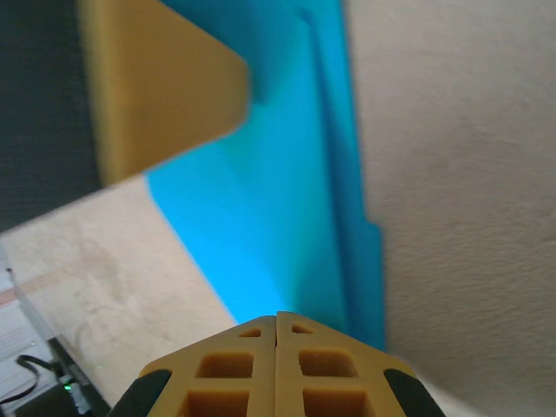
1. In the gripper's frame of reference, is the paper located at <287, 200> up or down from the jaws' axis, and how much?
Up by 3.1 centimeters.
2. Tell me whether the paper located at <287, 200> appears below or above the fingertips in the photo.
Above.
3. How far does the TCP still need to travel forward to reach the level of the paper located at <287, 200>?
About 1.7 centimeters.
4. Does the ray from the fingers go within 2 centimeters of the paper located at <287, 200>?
No.
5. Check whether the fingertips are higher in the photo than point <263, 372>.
Yes.
